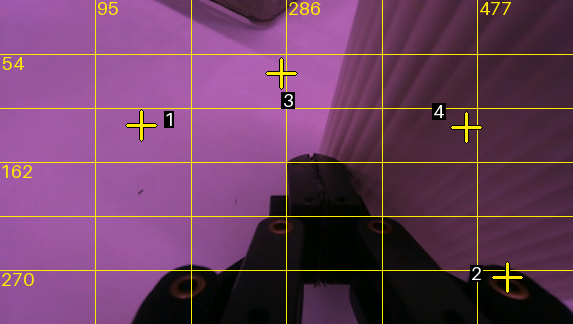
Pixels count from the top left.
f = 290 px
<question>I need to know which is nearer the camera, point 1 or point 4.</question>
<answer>point 4</answer>
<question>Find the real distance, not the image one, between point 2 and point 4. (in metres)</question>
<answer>0.031 meters</answer>
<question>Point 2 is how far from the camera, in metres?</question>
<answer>0.058 meters</answer>
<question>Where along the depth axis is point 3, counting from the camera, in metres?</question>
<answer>0.174 meters</answer>
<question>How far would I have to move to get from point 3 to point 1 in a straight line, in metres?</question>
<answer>0.083 meters</answer>
